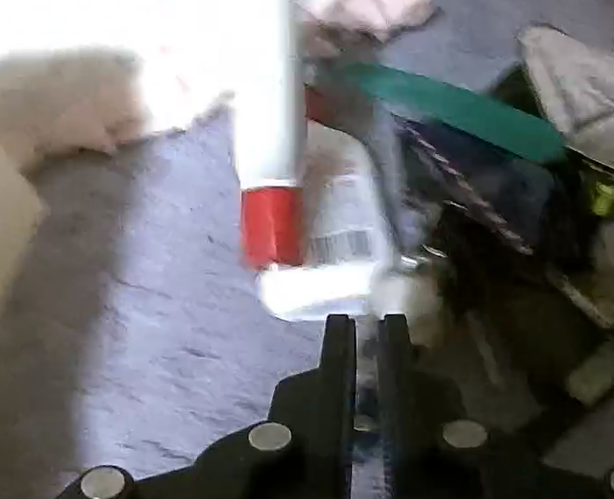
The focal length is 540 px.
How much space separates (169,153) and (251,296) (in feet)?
0.322

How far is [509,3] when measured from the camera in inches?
11.82

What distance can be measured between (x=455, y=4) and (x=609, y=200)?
0.597 feet

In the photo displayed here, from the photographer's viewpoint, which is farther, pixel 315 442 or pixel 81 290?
pixel 81 290

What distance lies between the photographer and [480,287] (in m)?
0.209

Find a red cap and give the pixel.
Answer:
(271, 228)

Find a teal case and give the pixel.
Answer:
(462, 107)

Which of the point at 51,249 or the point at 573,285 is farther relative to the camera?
the point at 51,249

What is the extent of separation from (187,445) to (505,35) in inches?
11.01

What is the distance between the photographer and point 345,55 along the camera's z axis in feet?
0.958

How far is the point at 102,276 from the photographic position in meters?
0.260

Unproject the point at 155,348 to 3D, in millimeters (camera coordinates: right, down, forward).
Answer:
(-70, 47, 239)

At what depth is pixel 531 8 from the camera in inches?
11.72

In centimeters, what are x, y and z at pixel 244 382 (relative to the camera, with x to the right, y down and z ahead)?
(-2.7, 5.8, 22.8)

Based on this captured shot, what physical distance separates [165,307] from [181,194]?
6.3 cm

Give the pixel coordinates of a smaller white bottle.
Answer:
(343, 234)

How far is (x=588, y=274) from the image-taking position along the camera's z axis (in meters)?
0.192

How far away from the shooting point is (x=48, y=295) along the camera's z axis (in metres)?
0.255

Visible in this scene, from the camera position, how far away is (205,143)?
0.290 meters

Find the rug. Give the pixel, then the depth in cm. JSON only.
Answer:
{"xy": [514, 199], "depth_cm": 19.0}

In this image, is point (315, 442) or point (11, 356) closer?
point (315, 442)
